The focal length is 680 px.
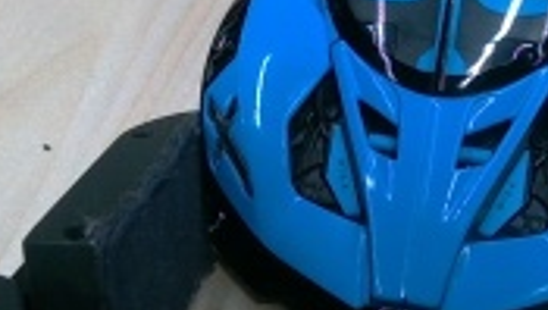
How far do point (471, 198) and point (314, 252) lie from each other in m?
0.022

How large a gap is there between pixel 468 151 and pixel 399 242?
0.052 feet

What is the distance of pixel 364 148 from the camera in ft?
0.303

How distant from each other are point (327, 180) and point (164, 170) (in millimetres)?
24

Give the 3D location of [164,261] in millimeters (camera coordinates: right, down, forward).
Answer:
(-12, 12, 80)

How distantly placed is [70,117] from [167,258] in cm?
5.7

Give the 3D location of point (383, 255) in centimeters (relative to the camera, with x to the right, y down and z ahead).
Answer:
(1.4, 1.3, 8.9)

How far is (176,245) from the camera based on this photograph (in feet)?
0.273

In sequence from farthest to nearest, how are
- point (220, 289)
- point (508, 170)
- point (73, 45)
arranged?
point (73, 45), point (220, 289), point (508, 170)

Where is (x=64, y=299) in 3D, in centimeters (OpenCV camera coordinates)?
(-1.9, 1.3, 6.8)

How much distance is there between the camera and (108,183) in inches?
3.01

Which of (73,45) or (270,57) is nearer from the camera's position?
(270,57)

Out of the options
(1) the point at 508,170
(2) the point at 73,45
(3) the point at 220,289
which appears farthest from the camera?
(2) the point at 73,45

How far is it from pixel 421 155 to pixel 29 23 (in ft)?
0.293

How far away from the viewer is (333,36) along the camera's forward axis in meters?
0.099

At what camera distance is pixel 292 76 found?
9.3cm

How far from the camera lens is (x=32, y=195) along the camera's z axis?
0.400 feet

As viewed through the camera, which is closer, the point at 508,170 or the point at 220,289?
the point at 508,170

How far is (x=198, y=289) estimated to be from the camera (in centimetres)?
10.6

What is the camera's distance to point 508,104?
0.079m

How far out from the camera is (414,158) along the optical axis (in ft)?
0.286

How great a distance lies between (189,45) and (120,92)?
0.050 ft
